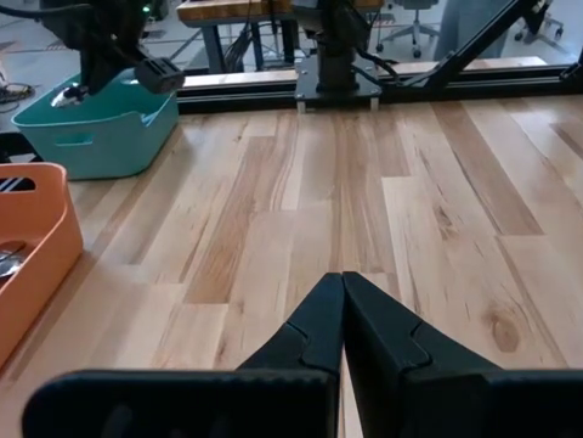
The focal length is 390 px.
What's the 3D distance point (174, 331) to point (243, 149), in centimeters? 27.8 centimetres
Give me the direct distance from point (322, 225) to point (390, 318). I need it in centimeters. 29.6 centimetres
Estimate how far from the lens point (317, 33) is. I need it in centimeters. 54.0 centimetres
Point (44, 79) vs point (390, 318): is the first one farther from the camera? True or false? True
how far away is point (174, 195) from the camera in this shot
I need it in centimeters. 43.9 centimetres
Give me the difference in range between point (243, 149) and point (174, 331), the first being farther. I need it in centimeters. 21.7 centimetres
